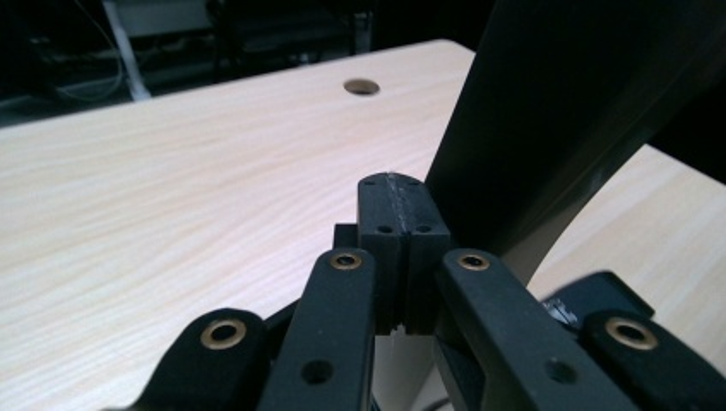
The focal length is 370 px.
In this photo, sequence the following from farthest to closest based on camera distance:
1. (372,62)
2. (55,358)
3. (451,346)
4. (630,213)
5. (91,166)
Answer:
(372,62)
(630,213)
(91,166)
(55,358)
(451,346)

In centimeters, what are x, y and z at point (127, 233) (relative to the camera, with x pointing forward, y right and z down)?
(29.2, -18.5, 2.3)

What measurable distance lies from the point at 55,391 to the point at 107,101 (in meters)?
1.61

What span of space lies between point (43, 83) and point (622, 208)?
63.59 inches

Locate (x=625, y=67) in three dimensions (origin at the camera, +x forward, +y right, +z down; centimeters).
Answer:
(6.7, 4.8, -2.5)

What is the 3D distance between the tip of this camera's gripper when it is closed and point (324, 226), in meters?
0.21

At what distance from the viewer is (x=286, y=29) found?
1119 mm

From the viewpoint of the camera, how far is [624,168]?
426mm

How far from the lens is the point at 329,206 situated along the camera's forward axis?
336 millimetres

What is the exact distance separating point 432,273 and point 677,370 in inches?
1.71

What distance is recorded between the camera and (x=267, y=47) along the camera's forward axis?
43.09 inches

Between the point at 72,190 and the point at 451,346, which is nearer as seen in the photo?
the point at 451,346

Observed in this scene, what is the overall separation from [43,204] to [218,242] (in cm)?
15.1

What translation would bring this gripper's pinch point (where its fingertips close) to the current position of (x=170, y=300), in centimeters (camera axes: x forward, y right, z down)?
(14.4, -14.3, 6.0)

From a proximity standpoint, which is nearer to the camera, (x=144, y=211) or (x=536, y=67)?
(x=536, y=67)

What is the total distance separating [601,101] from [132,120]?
1.447 feet

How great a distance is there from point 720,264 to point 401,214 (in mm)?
402

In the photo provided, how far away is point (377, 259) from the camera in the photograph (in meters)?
0.08

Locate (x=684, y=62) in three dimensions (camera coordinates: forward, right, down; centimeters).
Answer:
(6.9, 6.0, -2.7)

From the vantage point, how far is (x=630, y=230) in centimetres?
35.5

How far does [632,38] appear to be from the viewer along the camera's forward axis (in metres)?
0.06

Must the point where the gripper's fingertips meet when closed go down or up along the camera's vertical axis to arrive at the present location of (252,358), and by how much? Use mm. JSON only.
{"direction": "down", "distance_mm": 16}

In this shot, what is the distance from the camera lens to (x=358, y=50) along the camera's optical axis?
146.8 centimetres

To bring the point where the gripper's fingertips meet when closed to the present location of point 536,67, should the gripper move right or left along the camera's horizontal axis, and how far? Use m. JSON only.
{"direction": "right", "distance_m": 0.027}

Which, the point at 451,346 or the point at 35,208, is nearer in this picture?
the point at 451,346

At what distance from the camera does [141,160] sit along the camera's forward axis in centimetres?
35.3

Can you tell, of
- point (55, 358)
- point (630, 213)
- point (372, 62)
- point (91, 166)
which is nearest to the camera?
point (55, 358)
